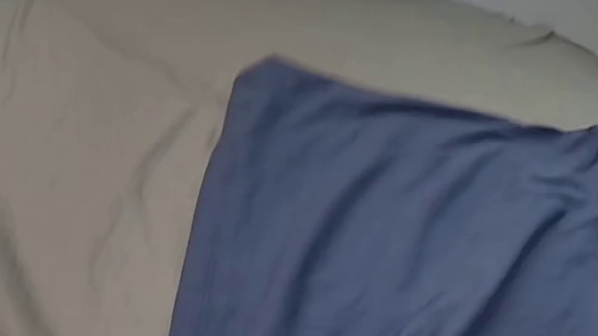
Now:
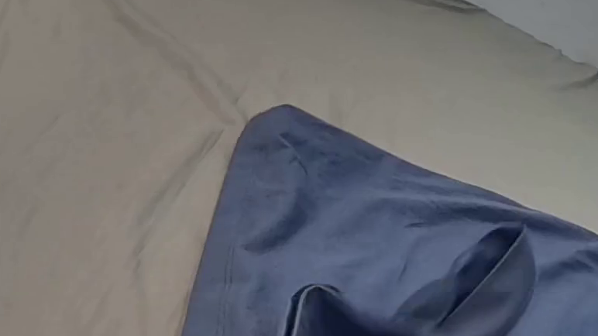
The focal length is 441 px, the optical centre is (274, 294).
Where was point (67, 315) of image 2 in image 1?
[93, 234]
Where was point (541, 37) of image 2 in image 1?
[495, 9]
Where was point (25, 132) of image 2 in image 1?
[45, 127]
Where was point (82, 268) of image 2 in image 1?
[102, 205]
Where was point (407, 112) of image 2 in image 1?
[354, 80]
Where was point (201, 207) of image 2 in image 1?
[188, 159]
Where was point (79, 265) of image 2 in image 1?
[99, 204]
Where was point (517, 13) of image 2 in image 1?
out of view
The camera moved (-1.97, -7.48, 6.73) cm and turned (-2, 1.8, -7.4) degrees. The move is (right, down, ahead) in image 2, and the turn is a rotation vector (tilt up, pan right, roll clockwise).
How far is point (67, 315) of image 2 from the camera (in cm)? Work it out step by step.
Same point in image 1: (93, 234)
Lens distortion: too large to triangulate
Depth by eye ≈ 20.1 cm
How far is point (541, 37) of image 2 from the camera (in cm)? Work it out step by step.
Same point in image 1: (495, 9)
Lens distortion: too large to triangulate
Depth by eye ≈ 99.2 cm
